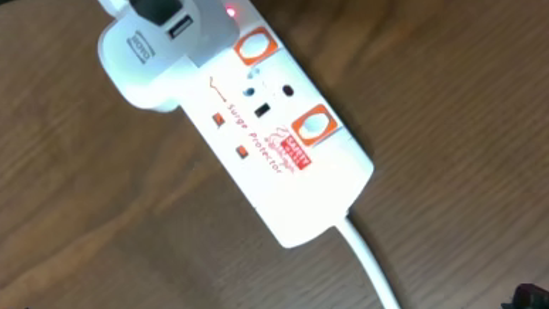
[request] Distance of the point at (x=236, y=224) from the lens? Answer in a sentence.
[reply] In this image, the depth of the point at (x=236, y=224) is roughly 28 cm.
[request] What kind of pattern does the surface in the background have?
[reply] brown wood grain
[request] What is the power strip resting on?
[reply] a brown wooden surface
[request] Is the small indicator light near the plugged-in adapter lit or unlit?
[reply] lit, glowing red
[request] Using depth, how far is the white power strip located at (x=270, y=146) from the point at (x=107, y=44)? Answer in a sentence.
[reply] Between the white power strip located at (x=270, y=146) and the point at (x=107, y=44), the distance is 10 cm.
